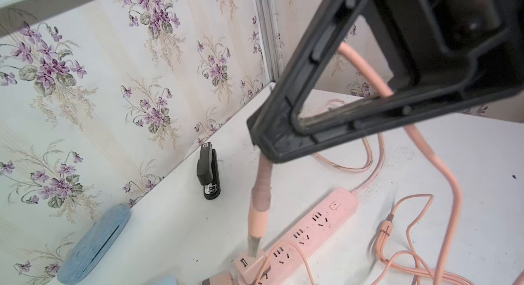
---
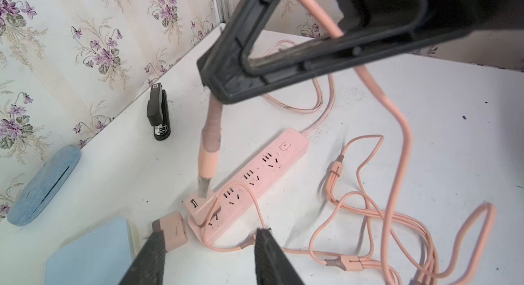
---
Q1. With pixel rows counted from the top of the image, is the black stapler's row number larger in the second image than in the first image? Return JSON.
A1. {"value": "no"}

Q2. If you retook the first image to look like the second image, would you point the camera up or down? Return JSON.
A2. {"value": "down"}

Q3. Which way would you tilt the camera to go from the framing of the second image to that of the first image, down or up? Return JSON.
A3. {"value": "up"}

